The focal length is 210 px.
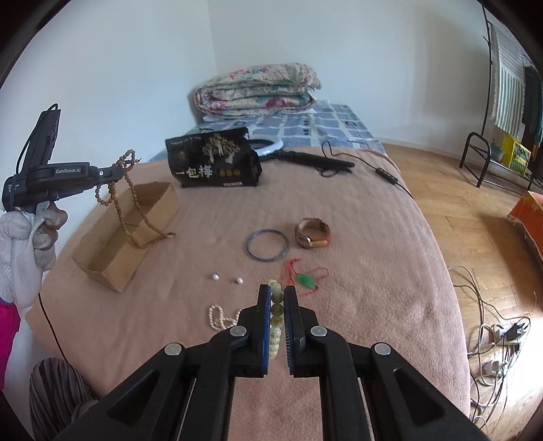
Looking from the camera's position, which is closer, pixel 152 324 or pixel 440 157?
pixel 152 324

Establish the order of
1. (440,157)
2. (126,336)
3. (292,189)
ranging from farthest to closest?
(440,157), (292,189), (126,336)

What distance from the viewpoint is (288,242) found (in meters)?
0.35

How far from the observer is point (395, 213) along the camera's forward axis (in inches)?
14.88

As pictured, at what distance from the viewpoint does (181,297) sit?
11.46 inches

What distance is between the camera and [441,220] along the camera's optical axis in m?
0.80

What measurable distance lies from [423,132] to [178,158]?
6.273ft

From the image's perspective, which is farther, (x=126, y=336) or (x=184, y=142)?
(x=184, y=142)

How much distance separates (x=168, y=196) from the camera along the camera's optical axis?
40.3cm

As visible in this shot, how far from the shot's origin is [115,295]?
295mm

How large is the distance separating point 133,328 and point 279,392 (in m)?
0.24

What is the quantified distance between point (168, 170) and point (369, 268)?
669 millimetres

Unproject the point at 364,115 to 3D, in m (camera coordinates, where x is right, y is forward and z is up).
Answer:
(0.746, 1.381, 0.984)

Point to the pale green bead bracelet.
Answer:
(277,319)

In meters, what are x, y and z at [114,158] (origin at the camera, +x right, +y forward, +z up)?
(-0.628, 0.615, 0.309)

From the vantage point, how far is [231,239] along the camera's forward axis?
36.8 centimetres

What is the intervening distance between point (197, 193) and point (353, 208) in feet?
1.21

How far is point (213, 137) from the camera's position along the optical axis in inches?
16.75
